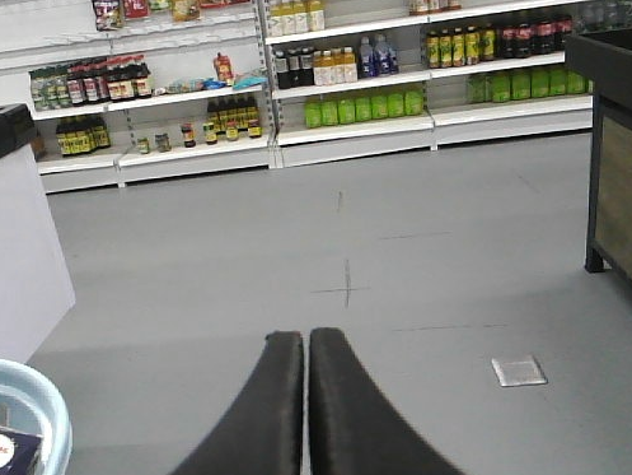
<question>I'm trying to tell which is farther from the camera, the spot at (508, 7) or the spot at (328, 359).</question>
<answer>spot at (508, 7)</answer>
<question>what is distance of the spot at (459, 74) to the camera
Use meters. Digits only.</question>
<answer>3.48</answer>
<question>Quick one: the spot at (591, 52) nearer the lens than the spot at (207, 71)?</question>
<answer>Yep</answer>
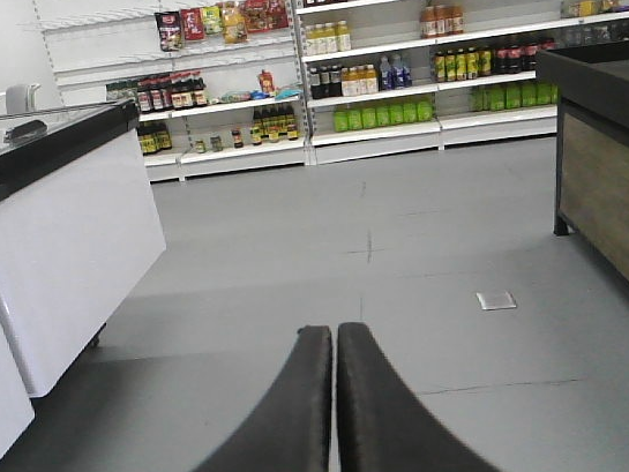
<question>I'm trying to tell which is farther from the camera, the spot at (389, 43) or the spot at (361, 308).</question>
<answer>spot at (389, 43)</answer>
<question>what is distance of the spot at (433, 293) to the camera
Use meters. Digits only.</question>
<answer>2.09</answer>
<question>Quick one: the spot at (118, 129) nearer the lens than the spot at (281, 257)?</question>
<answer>Yep</answer>
